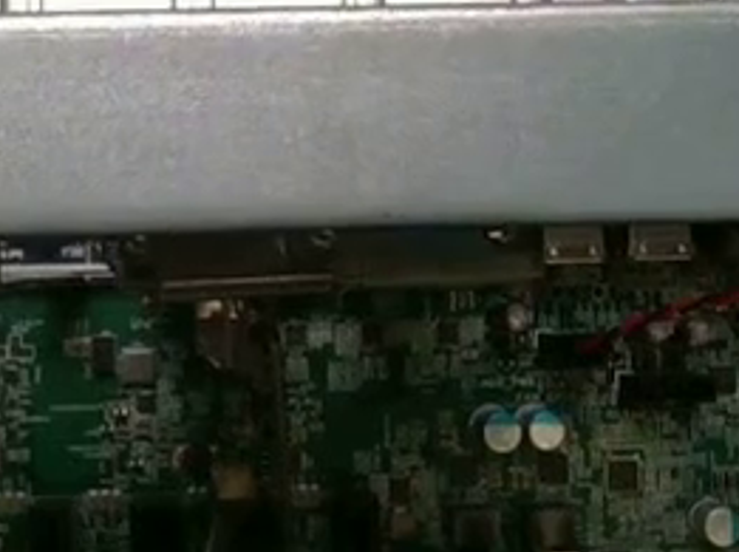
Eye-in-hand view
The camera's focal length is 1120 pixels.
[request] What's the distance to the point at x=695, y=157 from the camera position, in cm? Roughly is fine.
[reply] ~9 centimetres
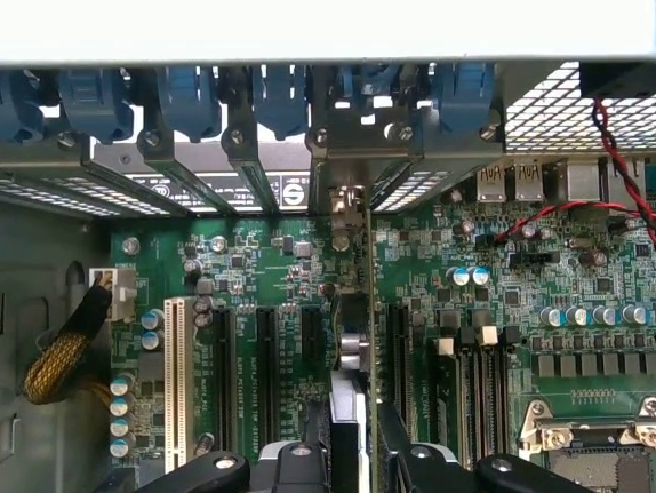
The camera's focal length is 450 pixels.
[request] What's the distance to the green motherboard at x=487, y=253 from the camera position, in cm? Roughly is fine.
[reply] ~22 centimetres
